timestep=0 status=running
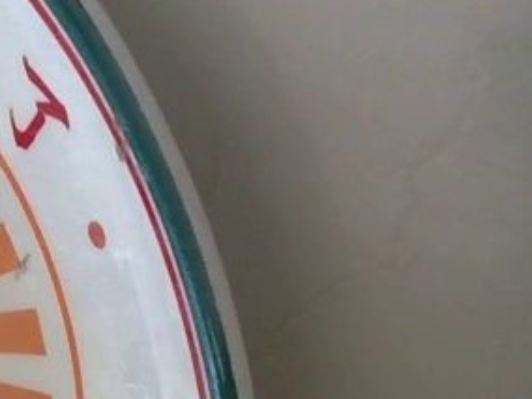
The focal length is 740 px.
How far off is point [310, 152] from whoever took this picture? 82 millimeters
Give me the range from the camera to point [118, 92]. 76 millimeters
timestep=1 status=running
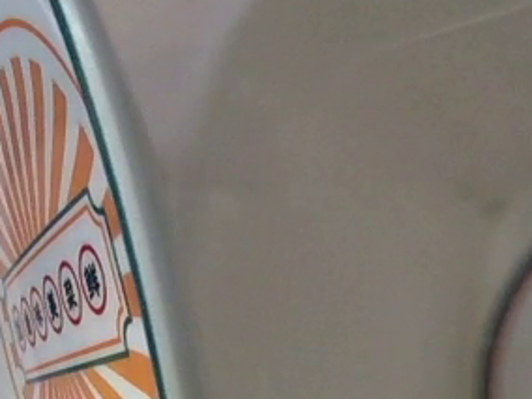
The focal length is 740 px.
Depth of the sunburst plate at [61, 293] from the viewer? 143 millimeters
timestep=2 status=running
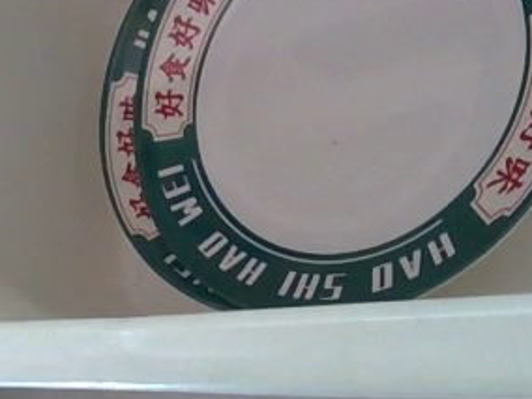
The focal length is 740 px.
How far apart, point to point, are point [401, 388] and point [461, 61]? 203 millimeters
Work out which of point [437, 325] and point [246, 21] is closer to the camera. Point [437, 325]
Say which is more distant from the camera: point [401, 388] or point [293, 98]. Point [293, 98]
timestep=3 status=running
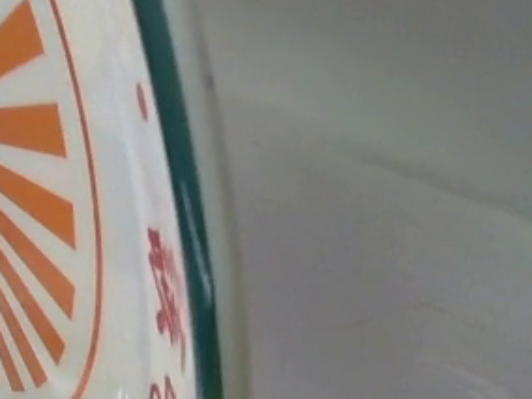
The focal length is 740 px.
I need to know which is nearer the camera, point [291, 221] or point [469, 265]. Point [469, 265]
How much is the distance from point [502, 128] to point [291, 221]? 77 millimeters
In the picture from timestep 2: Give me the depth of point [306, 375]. 111 millimeters
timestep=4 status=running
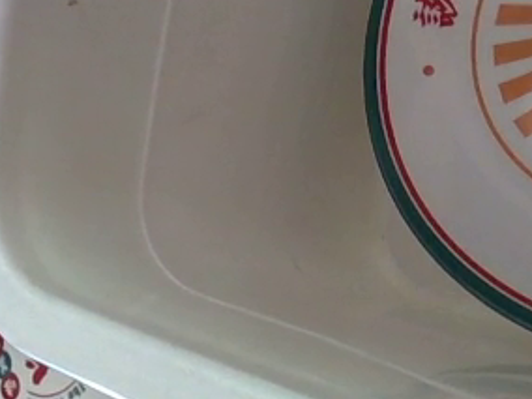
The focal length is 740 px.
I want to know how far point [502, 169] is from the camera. 225 millimeters
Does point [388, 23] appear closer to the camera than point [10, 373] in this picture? Yes
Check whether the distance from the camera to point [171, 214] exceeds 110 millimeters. Yes
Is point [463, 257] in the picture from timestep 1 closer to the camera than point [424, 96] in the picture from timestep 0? No
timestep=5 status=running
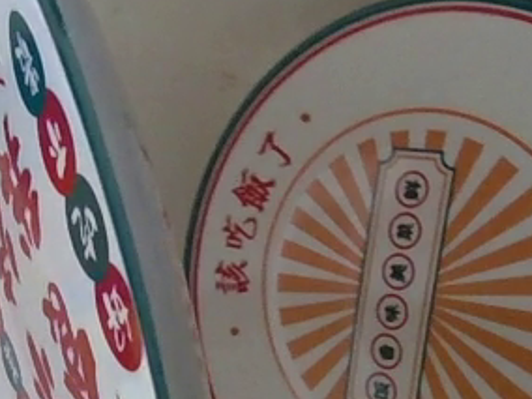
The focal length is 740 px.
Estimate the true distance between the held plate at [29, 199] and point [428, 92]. 138 millimeters
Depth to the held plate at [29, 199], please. 123 millimeters
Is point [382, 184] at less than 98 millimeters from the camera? No
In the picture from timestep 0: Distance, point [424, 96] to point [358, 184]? 11 millimeters
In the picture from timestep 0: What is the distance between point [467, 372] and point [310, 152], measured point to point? 29 millimeters
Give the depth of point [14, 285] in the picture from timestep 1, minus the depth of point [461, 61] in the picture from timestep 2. -118 millimeters
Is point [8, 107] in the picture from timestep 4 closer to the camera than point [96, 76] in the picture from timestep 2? Yes
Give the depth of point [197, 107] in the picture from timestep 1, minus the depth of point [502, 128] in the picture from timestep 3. 36 millimeters
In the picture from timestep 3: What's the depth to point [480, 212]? 191 millimeters
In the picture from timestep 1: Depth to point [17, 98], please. 136 millimeters
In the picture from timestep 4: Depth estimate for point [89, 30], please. 182 millimeters
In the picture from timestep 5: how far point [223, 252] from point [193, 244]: 13 millimeters
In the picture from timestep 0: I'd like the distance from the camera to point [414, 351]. 80 millimeters
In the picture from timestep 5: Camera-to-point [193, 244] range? 277 millimeters
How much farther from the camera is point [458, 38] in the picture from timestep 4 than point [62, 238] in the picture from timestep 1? 101 millimeters
